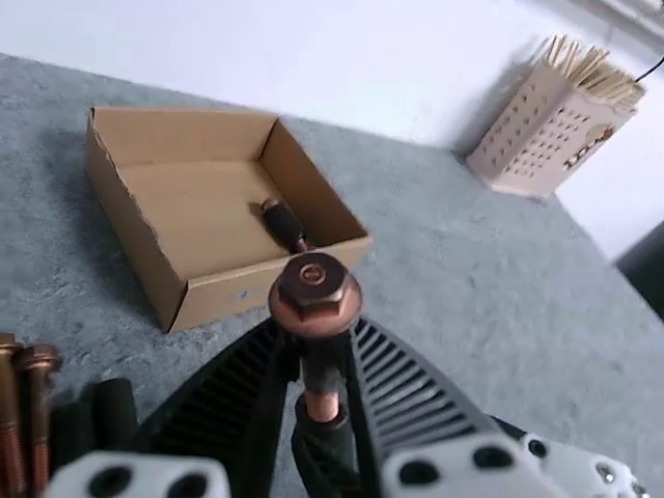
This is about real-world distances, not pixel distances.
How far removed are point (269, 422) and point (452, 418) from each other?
0.121ft

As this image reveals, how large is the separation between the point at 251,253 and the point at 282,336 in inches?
8.96

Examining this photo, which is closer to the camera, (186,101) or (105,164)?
(105,164)

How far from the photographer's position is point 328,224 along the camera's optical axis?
1.197ft

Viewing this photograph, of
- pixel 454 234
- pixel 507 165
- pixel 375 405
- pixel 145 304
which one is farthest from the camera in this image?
pixel 507 165

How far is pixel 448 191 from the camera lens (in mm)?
529

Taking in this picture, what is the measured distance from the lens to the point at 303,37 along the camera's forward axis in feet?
1.510

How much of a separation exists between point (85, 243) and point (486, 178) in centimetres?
46.6

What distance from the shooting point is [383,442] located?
0.082 metres

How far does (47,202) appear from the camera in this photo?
29.2 centimetres

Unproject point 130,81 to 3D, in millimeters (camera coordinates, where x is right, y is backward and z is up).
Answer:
(-177, -409, 146)

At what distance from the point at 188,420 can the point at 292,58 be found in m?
0.445

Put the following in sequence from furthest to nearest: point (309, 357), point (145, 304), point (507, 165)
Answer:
point (507, 165)
point (145, 304)
point (309, 357)

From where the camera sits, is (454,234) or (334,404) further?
(454,234)

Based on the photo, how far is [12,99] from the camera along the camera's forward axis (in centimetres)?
33.6

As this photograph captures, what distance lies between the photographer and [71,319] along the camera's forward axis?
9.93 inches

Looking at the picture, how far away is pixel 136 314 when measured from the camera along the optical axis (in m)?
0.269

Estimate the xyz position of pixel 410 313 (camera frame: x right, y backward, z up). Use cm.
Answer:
(6.1, -37.0, -5.1)

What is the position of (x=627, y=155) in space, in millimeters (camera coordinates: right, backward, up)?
(470, -751, 150)

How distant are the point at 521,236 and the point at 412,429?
0.497 metres

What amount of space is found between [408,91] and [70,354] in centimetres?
45.2

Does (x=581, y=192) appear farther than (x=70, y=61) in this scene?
Yes

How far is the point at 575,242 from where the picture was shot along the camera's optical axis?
1.917 ft
